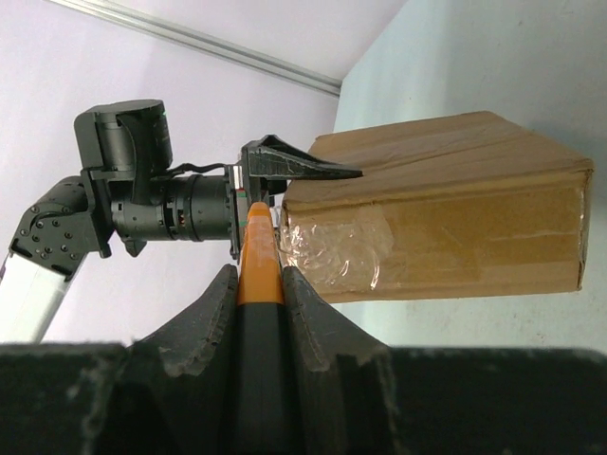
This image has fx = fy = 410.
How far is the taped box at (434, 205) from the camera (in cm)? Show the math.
Physical size ≈ 16.6 cm
Edge pixels: (283, 212), (588, 199)
Size in the image = √((588 - 283)² + (212 - 199)²) = 305 px
Distance from the camera = focal length × physical size / size in the image = 410 × 16.6 / 305 = 22.3 cm
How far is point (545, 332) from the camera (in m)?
0.291
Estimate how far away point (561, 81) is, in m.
0.334
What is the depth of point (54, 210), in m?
0.330
